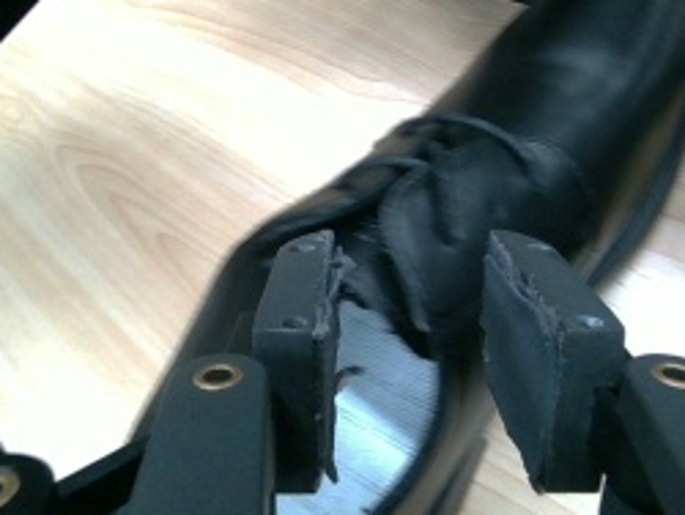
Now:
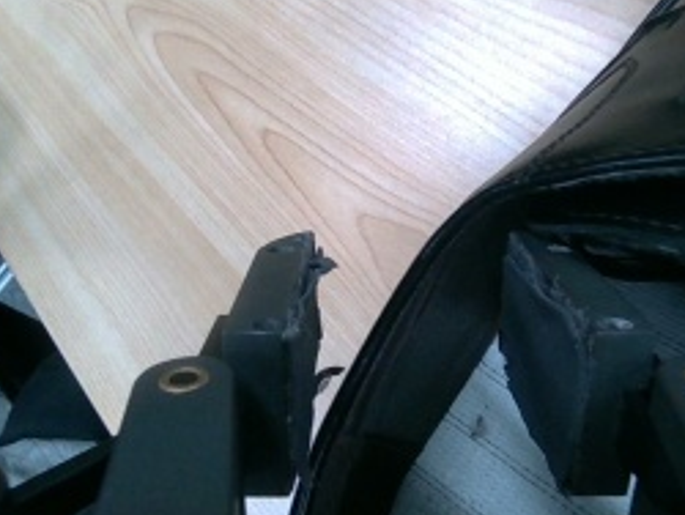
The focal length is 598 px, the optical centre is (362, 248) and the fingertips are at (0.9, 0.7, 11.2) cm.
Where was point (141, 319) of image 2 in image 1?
[60, 390]
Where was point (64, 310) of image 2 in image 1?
out of view
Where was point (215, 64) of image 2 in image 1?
[124, 187]
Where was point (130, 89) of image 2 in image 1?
[56, 209]
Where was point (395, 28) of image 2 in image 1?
[258, 155]
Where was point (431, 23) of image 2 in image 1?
[283, 149]
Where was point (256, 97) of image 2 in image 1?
[154, 210]
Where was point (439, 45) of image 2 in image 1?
[288, 164]
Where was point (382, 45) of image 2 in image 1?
[247, 166]
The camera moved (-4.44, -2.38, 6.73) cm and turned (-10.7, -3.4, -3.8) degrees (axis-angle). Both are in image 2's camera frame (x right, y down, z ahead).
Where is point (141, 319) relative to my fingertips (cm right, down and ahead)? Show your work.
Same point in image 1: (60, 390)
Lens distortion: small
With the camera's turn undone = (60, 390) rotated by (10.7, 3.4, 3.8) degrees = (105, 256)
Parallax in y = 256 - 319 = -63 px
Pixels from centre = 256 - 248 = 8 px
Depth = (focal length × move down - pixels from centre × move ahead) / parallax = (598 × (-2.38) - 8 × 6.73) / (-63) = (-1423.24 - 53.84) / (-63) = -1477.08 / (-63) = 23.4 cm
Right of the camera = (x - centre x) × depth / focal length = (141 - 362) × 23.4 / 598 = -8.6 cm
Down from the camera = (y - centre y) × depth / focal length = (319 - 248) × 23.4 / 598 = 2.8 cm
Offset = (right, down, depth) - fingertips = (-8.6, 2.8, 23.4) - (0.9, 0.7, 11.2) = (-9.5, 2.1, 12.2) cm
Would closing now pinch that exact spot? no
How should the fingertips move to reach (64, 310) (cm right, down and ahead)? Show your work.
Same point in image 1: out of view, so can't triangulate
Estimated depth ≈ 25.7 cm
Right of the camera = (x - centre x) × depth / focal length = (64 - 362) × 25.7 / 598 = -12.8 cm
Down from the camera = (y - centre y) × depth / focal length = (310 - 248) × 25.7 / 598 = 2.7 cm
Offset = (right, down, depth) - fingertips = (-12.8, 2.7, 25.7) - (0.9, 0.7, 11.2) = (-13.7, 2.0, 14.5) cm
Would closing now pinch that exact spot? no
